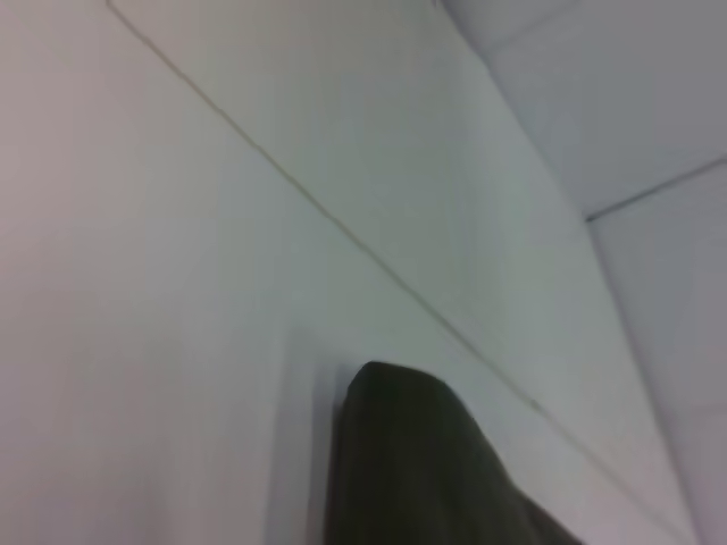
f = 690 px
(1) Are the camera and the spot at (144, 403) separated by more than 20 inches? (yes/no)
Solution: no
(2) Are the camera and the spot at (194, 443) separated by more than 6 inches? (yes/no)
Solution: yes
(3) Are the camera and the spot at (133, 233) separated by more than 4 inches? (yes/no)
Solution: yes
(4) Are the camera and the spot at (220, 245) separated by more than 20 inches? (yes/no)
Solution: no
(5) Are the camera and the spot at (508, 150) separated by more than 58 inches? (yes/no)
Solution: no
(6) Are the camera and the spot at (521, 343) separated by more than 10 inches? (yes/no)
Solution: yes
